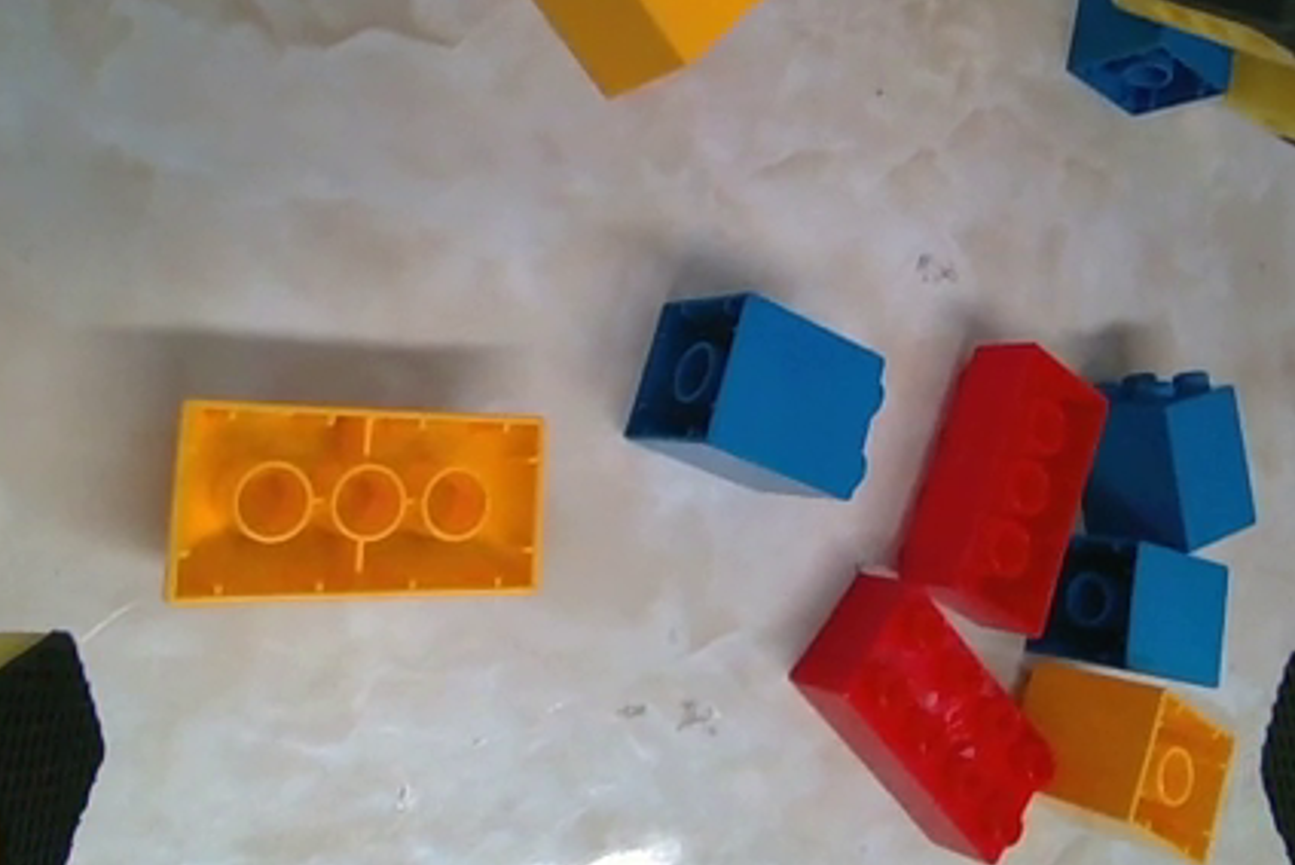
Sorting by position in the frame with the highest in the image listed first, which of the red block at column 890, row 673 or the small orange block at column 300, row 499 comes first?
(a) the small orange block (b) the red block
a
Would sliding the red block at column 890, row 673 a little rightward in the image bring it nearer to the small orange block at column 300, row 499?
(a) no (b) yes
a
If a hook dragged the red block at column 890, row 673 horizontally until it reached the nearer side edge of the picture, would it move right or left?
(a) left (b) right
b
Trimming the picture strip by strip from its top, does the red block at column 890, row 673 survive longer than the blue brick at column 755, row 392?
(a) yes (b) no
a
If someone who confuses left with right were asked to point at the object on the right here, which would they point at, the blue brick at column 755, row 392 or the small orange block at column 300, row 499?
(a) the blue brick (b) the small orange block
b
